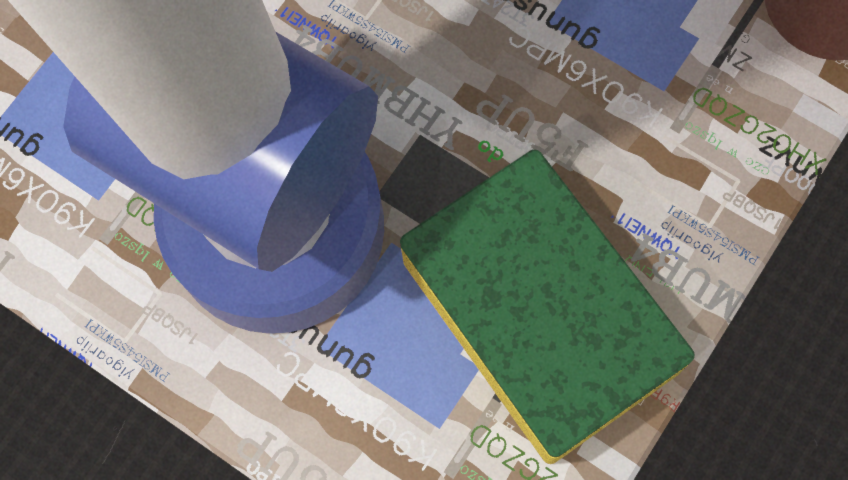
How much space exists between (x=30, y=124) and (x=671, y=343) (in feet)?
0.877

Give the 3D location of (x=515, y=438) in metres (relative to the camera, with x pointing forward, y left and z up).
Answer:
(0.446, -0.034, -0.074)

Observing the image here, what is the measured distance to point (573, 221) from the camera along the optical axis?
0.437 m

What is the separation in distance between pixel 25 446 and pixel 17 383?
59mm

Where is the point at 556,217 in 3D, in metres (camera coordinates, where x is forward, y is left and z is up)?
(0.437, -0.048, 0.008)

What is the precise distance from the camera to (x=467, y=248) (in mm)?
435

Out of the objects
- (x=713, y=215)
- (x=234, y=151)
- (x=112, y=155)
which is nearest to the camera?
(x=234, y=151)

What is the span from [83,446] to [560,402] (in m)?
0.771

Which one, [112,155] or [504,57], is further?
[504,57]

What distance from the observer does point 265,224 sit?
13.11 inches

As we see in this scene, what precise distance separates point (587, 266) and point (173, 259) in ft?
0.489

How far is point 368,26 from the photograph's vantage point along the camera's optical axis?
1.622 feet

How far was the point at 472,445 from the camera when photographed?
0.445 meters

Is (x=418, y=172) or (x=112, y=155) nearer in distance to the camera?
(x=112, y=155)

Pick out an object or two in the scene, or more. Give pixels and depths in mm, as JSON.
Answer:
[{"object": "sponge", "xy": [544, 305], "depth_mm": 428}]

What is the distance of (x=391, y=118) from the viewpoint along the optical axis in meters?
0.483

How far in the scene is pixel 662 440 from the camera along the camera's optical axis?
107.7 centimetres

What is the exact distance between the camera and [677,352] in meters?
0.422
